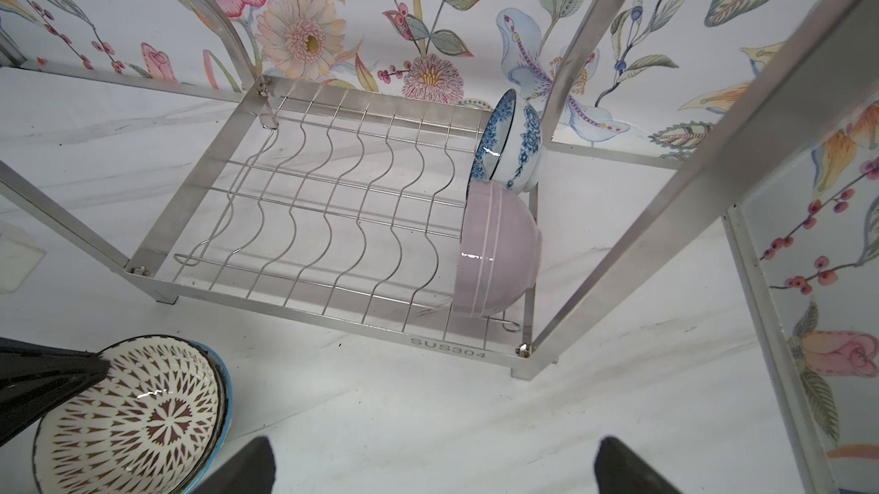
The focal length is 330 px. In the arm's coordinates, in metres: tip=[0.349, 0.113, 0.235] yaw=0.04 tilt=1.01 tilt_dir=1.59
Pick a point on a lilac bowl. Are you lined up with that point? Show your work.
Lilac bowl: at (501, 236)
Spot straight below the gripper: (423, 470)
Gap right in the picture: about 0.055 m
Gap up in the picture: about 0.136 m
Picture right, in the arm's axes = (cos(yaw), sin(yaw)) = (cos(0.04), sin(0.04)) = (0.999, 0.040)
Picture up, in the arm's axes = (-sin(yaw), cos(yaw)) = (-0.040, 0.999)
Move = gap right * picture right + gap up * picture up = 0.055 * (0.999, 0.040) + 0.136 * (-0.040, 0.999) = (0.050, 0.138) m
Target = tip + move = (0.349, 0.113) + (0.050, 0.138) = (0.399, 0.251) m
Length of the move = sqrt(0.050^2 + 0.138^2) = 0.147 m
Lined up (within 0.02 m)? 0.147 >= 0.02, so no
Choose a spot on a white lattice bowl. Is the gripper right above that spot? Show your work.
White lattice bowl: at (128, 443)
Spot straight below the gripper: (423, 470)
Gap right in the picture: about -0.235 m
Gap up in the picture: about 0.020 m
Picture right, in the arm's axes = (cos(yaw), sin(yaw)) = (cos(0.04), sin(0.04)) = (0.999, 0.040)
Picture up, in the arm's axes = (-sin(yaw), cos(yaw)) = (-0.040, 0.999)
Move = gap right * picture right + gap up * picture up = -0.235 * (0.999, 0.040) + 0.020 * (-0.040, 0.999) = (-0.236, 0.011) m
Target = tip + move = (0.349, 0.113) + (-0.236, 0.011) = (0.113, 0.124) m
Length of the move = sqrt((-0.236)^2 + 0.011^2) = 0.236 m
Lined up (within 0.02 m)? 0.236 >= 0.02, so no
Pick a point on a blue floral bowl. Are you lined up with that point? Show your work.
Blue floral bowl: at (511, 142)
Spot straight below the gripper: (423, 470)
Gap right in the picture: about 0.078 m
Gap up in the picture: about 0.237 m
Picture right, in the arm's axes = (cos(yaw), sin(yaw)) = (cos(0.04), sin(0.04)) = (0.999, 0.040)
Picture up, in the arm's axes = (-sin(yaw), cos(yaw)) = (-0.040, 0.999)
Move = gap right * picture right + gap up * picture up = 0.078 * (0.999, 0.040) + 0.237 * (-0.040, 0.999) = (0.068, 0.240) m
Target = tip + move = (0.349, 0.113) + (0.068, 0.240) = (0.417, 0.353) m
Length of the move = sqrt(0.068^2 + 0.240^2) = 0.249 m
Lined up (within 0.02 m)? 0.249 >= 0.02, so no
